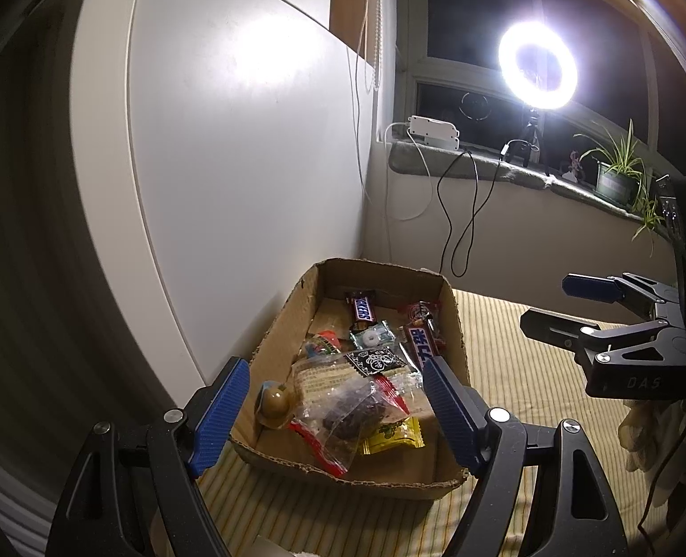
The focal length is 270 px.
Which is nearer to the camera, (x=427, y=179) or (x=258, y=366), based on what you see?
(x=258, y=366)

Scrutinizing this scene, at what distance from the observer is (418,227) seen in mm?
700

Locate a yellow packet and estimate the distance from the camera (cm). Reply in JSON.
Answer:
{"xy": [393, 434], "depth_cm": 16.6}

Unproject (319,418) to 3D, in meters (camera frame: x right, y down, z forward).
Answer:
(-0.016, 0.095, 0.170)

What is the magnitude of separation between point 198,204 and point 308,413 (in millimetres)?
168

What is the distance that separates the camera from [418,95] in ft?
3.672

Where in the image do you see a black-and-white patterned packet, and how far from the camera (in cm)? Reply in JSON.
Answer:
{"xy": [375, 362], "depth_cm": 20.4}

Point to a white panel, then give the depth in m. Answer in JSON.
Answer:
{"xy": [253, 169], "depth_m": 0.226}

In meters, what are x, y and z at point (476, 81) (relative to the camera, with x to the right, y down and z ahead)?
(0.649, -0.957, 0.957)

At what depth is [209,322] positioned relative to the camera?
0.211 m

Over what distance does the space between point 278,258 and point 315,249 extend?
11.8 centimetres

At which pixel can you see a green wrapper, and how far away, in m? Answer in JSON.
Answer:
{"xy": [371, 337], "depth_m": 0.291}

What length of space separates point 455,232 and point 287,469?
0.668m

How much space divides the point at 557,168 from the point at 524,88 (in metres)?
0.757

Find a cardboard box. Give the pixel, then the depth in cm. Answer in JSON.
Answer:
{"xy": [458, 330], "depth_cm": 24.9}

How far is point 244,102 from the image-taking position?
183 millimetres

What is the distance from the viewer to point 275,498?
0.154 m

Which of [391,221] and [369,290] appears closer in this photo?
[369,290]

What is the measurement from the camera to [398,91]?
107.4 cm

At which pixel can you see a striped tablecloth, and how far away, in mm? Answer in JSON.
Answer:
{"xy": [520, 379], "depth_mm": 260}

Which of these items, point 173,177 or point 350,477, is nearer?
point 173,177

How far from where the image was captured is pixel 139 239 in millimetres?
124

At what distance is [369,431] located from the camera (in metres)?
0.168
